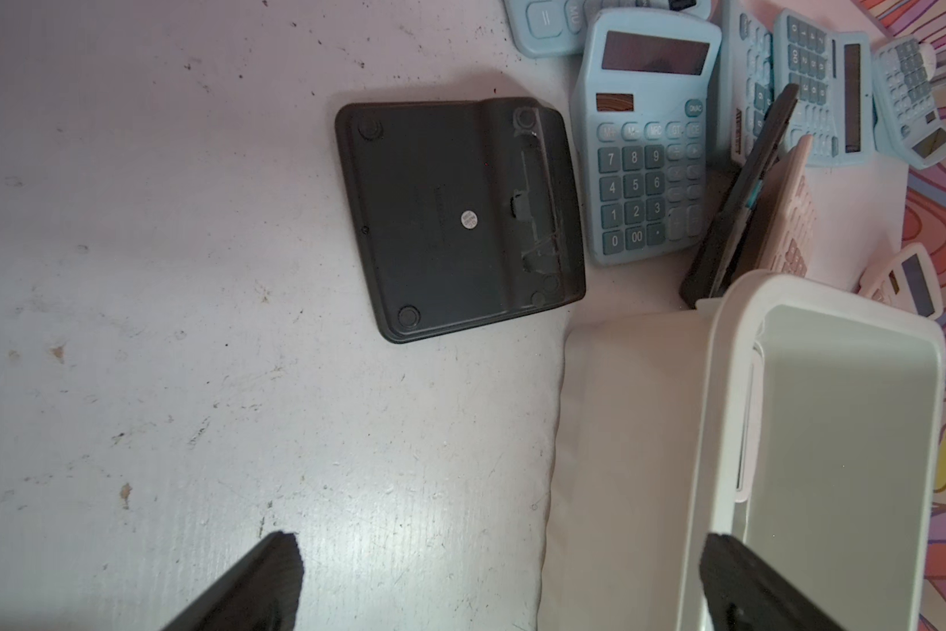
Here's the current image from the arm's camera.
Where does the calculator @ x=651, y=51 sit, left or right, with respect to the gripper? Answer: right
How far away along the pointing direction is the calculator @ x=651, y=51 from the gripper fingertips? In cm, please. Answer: 24.5
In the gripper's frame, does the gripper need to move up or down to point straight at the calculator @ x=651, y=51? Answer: up
